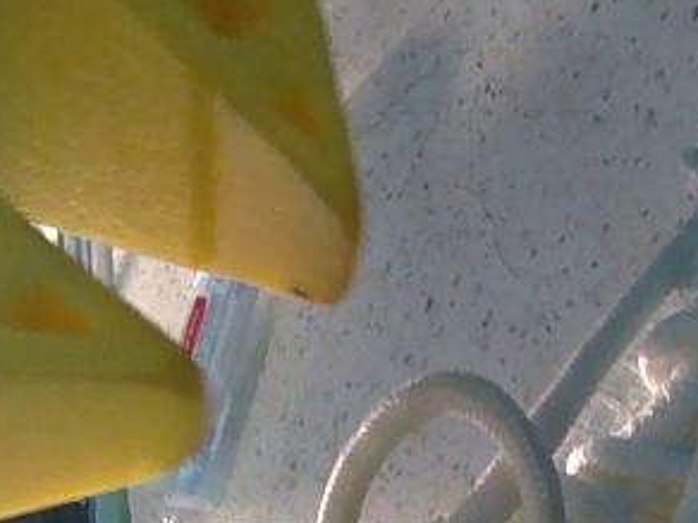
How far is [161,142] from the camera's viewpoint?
4.23 inches

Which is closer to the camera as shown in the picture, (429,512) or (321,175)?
(321,175)

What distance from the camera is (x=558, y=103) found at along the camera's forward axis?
0.23 m

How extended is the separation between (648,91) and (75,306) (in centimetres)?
16.1

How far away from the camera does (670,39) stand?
20.6 cm

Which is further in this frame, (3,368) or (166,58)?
(166,58)

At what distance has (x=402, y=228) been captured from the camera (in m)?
0.28

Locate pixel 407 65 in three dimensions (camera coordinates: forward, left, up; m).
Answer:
(0.309, -0.020, 0.061)

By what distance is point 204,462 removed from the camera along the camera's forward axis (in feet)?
1.07

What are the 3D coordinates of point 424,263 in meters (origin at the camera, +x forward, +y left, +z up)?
(0.264, -0.021, -0.001)

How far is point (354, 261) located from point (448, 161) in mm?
171

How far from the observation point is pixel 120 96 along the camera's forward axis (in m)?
0.11

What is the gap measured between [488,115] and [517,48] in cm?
1.9

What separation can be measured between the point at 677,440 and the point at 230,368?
0.773 feet

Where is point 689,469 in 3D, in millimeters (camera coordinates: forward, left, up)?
(105, -40, -24)

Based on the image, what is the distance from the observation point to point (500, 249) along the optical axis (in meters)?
0.23

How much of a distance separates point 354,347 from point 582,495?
0.17m

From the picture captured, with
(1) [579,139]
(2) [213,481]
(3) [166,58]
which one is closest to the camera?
(3) [166,58]

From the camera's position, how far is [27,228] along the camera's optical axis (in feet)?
0.27

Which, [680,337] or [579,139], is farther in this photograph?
[579,139]

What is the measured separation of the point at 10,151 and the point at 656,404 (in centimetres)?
8.7

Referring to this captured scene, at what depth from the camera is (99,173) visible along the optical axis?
0.388 feet

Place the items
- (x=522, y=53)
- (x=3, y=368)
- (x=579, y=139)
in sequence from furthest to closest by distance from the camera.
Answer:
(x=522, y=53) → (x=579, y=139) → (x=3, y=368)
